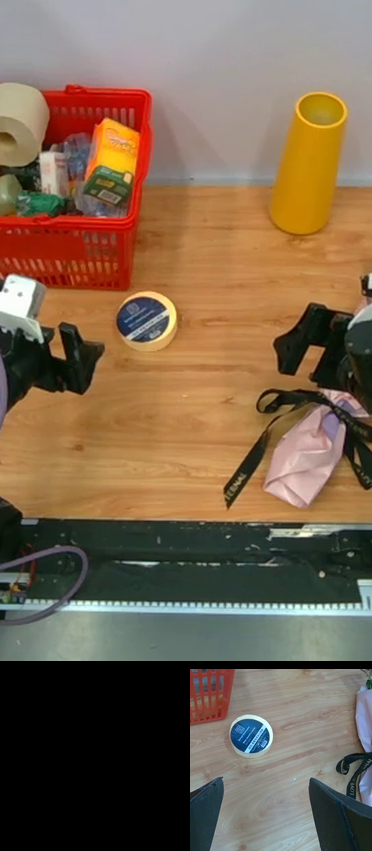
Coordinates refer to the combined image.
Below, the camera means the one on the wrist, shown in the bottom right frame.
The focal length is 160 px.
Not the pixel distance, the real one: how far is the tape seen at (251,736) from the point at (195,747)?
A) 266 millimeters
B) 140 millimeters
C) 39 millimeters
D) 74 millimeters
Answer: B
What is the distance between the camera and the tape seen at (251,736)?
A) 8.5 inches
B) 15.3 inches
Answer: B
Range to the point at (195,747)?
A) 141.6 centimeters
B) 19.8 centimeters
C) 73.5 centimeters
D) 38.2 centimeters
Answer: D
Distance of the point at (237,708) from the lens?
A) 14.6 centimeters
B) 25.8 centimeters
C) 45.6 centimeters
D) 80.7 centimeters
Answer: C
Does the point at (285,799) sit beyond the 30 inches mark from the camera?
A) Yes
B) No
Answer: B
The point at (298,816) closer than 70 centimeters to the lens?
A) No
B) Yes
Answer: B
